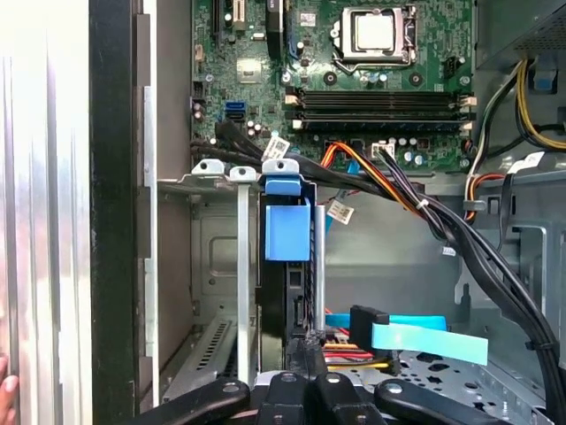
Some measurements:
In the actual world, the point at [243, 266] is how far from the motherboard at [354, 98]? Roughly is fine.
~0.20m.
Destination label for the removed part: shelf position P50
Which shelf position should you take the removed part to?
Shelf position P50
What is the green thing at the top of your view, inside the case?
It's a computer motherboard.
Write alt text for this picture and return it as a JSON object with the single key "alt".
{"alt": "Robot wrist camera view into an open computer case with a green motherboard, bundled cables and blue plastic parts"}
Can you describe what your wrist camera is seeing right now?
I'm looking down into an open desktop computer case, with a green circuit board at the top and a bundle of black cables running down the right side. Blue plastic parts and coloured wires sit near the middle and bottom of the case. My black gripper is at the bottom edge, and a person's fingertips show at the lower left.
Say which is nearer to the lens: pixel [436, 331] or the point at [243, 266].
Pixel [436, 331].
